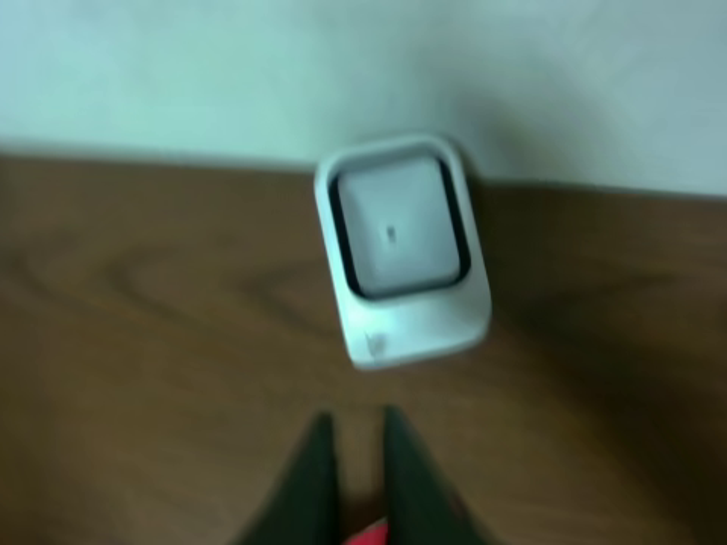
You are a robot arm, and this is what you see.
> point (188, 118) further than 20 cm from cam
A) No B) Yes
B) Yes
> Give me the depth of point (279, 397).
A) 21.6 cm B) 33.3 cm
B) 33.3 cm
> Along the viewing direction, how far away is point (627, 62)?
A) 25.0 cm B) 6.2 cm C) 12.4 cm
A) 25.0 cm
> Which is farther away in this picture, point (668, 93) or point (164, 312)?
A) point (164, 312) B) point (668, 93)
A) point (164, 312)
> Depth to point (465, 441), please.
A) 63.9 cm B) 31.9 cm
B) 31.9 cm
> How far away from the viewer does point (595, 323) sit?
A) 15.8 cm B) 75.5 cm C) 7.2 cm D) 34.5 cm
D) 34.5 cm
